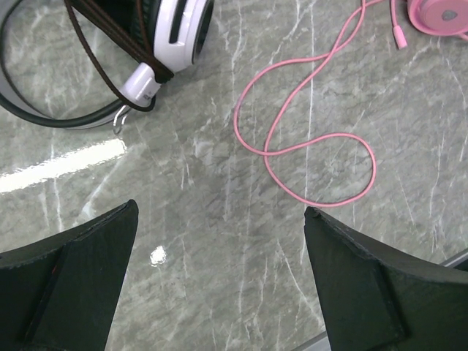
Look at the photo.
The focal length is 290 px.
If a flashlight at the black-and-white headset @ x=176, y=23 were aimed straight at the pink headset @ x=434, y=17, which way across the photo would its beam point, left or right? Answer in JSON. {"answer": "right"}
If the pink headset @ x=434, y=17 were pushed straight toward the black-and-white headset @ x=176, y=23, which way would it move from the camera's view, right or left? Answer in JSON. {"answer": "left"}
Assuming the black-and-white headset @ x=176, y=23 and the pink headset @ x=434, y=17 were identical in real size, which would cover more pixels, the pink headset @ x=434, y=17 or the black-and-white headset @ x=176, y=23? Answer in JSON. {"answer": "the black-and-white headset"}
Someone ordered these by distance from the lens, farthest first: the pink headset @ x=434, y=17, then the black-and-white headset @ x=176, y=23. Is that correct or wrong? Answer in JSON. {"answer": "correct"}
